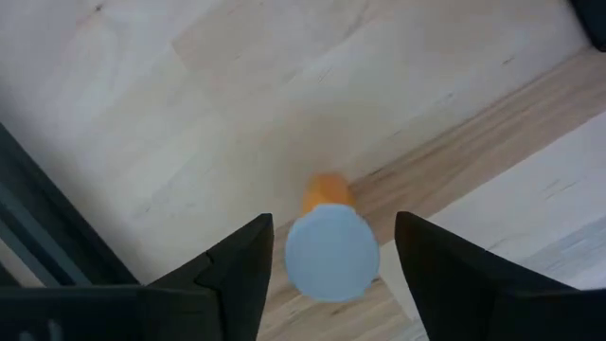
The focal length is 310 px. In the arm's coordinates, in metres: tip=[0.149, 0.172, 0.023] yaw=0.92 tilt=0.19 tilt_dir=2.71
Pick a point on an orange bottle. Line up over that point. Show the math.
Orange bottle: pixel (329, 241)
Going straight down, the gripper lands at: (334, 226)
Error right in the image ~ -0.002 m
Error up in the image ~ 0.005 m (measured in the arm's xy plane; from this camera angle, the point appears below the landing spot)
Image right, in the arm's axes = (cos(yaw), sin(yaw)) = (cos(0.92), sin(0.92)) = (0.606, 0.796)
Image up, in the arm's axes = (-sin(yaw), cos(yaw)) = (-0.796, 0.606)
Move = error right * image right + error up * image up = -0.002 * (0.606, 0.796) + 0.005 * (-0.796, 0.606) = (-0.005, 0.001) m
Goal = tip + move = (0.149, 0.172) + (-0.005, 0.001) = (0.144, 0.173) m
Distance to move = sqrt((-0.005)**2 + 0.001**2) = 0.005 m
Already lined up (within 0.02 m)? 0.005 < 0.02, so yes
